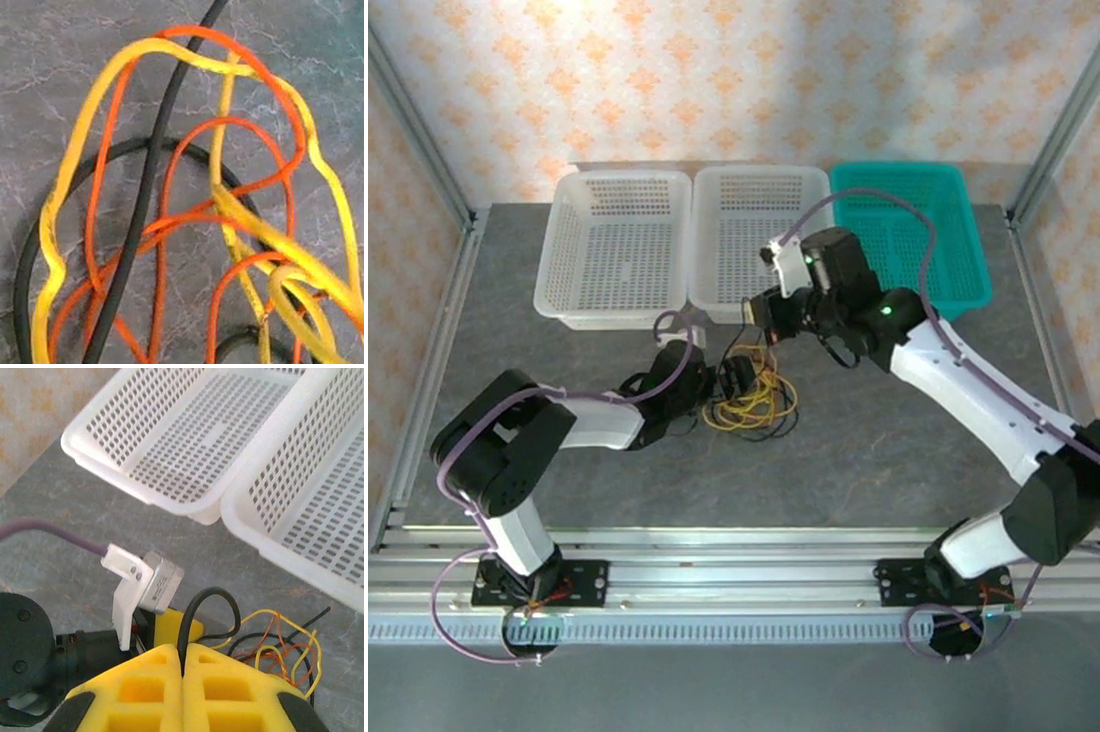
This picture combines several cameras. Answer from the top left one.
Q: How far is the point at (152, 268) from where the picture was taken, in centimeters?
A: Estimated at 15.0 centimeters.
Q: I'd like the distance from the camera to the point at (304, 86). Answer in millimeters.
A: About 215 millimeters from the camera.
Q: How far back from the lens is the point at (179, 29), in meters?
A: Around 0.164 meters.
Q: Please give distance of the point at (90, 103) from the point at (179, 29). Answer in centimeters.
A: I get 4.2 centimeters.
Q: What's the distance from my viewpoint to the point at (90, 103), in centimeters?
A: Roughly 13.7 centimeters from the viewpoint.
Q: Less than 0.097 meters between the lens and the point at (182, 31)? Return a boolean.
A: false
